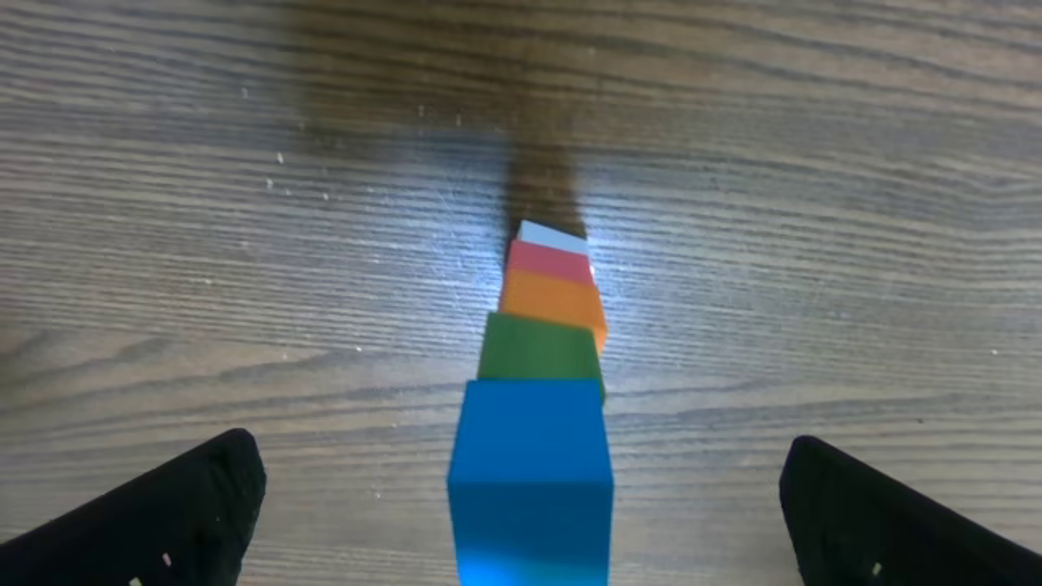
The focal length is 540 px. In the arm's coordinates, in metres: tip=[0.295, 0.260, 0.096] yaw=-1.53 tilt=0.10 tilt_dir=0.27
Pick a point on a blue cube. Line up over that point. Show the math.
Blue cube: at (512, 554)
Where the gripper would land: (520, 461)
Offset right in the picture ≈ 0.000 m
Offset up in the picture ≈ -0.007 m
Picture right, in the arm's axes = (cos(yaw), sin(yaw)) = (cos(-1.53), sin(-1.53)) = (0.041, -0.999)
Picture up, in the arm's axes = (-sin(yaw), cos(yaw)) = (0.999, 0.041)
Move = offset right × picture right + offset up × picture up = 0.000 × (0.041, -0.999) + (-0.007) × (0.999, 0.041) = (-0.007, 0.000) m
Target = tip + move = (0.295, 0.260) + (-0.007, 0.000) = (0.288, 0.260) m
Length of the move = √((-0.007)² + 0.000²) = 0.007 m
Lined up before moving (within 0.02 m)? 0.007 < 0.02, so yes
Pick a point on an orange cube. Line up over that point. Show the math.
Orange cube: at (544, 298)
Where the gripper would land: (520, 461)
Offset right in the picture ≈ 0.005 m
Offset up in the picture ≈ 0.014 m
Picture right, in the arm's axes = (cos(yaw), sin(yaw)) = (cos(-1.53), sin(-1.53)) = (0.041, -0.999)
Picture up, in the arm's axes = (-sin(yaw), cos(yaw)) = (0.999, 0.041)
Move = offset right × picture right + offset up × picture up = 0.005 × (0.041, -0.999) + 0.014 × (0.999, 0.041) = (0.014, -0.004) m
Target = tip + move = (0.295, 0.260) + (0.014, -0.004) = (0.309, 0.256) m
Length of the move = √(0.014² + (-0.004)²) = 0.015 m
Lined up before moving (within 0.02 m)? 0.015 < 0.02, so yes
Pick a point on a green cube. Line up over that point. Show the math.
Green cube: at (533, 349)
Where the gripper would land: (520, 461)
Offset right in the picture ≈ 0.002 m
Offset up in the picture ≈ 0.010 m
Picture right, in the arm's axes = (cos(yaw), sin(yaw)) = (cos(-1.53), sin(-1.53)) = (0.041, -0.999)
Picture up, in the arm's axes = (-sin(yaw), cos(yaw)) = (0.999, 0.041)
Move = offset right × picture right + offset up × picture up = 0.002 × (0.041, -0.999) + 0.010 × (0.999, 0.041) = (0.010, -0.002) m
Target = tip + move = (0.295, 0.260) + (0.010, -0.002) = (0.305, 0.258) m
Length of the move = √(0.010² + (-0.002)²) = 0.010 m
Lined up before moving (within 0.02 m)? 0.010 < 0.02, so yes
